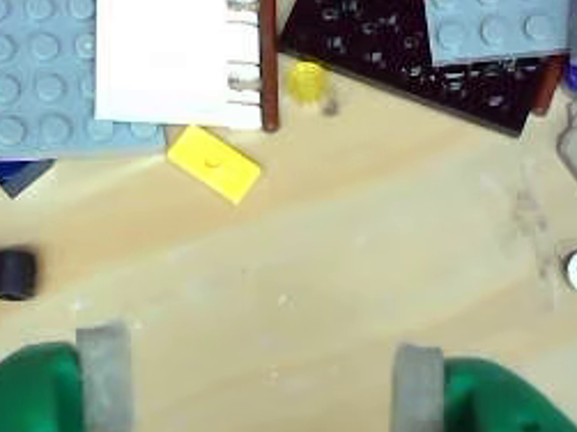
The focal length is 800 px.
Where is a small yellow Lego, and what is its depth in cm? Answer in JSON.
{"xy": [214, 164], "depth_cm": 19.4}
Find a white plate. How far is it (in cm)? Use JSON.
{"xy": [175, 44], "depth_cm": 19.2}
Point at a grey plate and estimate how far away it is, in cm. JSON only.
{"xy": [42, 67], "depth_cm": 19.0}
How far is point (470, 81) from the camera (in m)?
0.197
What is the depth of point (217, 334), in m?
0.192
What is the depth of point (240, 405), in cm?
19.0
